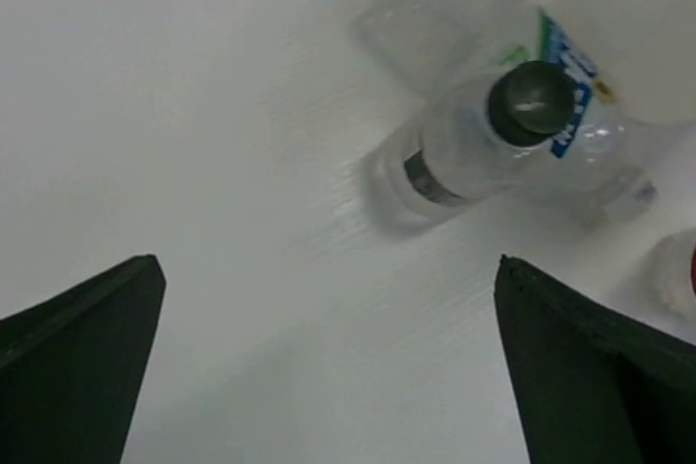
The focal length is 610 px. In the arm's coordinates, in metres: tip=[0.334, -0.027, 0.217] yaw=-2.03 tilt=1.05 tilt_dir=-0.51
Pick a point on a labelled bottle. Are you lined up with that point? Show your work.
Labelled bottle: pixel (474, 142)
Where the gripper would land, going straight down: (305, 294)
Error right in the picture ≈ 0.066 m
Error up in the picture ≈ 0.057 m
Picture right, in the arm's axes = (cos(yaw), sin(yaw)) = (cos(-2.03), sin(-2.03)) = (-0.443, -0.896)
Picture up, in the arm's axes = (-sin(yaw), cos(yaw)) = (0.896, -0.443)
Move = error right · picture right + error up · picture up = 0.066 · (-0.443, -0.896) + 0.057 · (0.896, -0.443) = (0.022, -0.084) m
New position = tip + move = (0.334, -0.027) + (0.022, -0.084) = (0.356, -0.111) m
Length of the move = √(0.022² + (-0.084)²) = 0.087 m
Lined up (within 0.02 m)? 0.087 ≥ 0.02, so no
